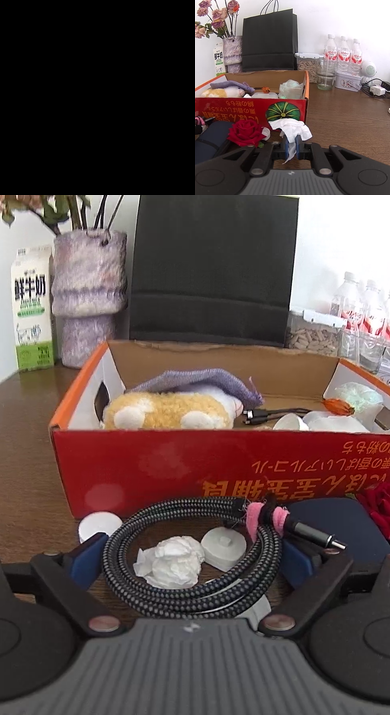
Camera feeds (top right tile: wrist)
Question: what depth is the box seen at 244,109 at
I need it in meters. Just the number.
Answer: 0.193

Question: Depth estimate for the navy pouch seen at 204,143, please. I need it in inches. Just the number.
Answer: 5.2

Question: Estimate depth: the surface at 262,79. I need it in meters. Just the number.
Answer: 0.405

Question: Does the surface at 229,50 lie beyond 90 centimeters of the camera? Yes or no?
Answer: no

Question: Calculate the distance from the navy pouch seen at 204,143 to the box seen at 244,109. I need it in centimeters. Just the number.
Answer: 9.5

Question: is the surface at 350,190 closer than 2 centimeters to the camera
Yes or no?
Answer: no

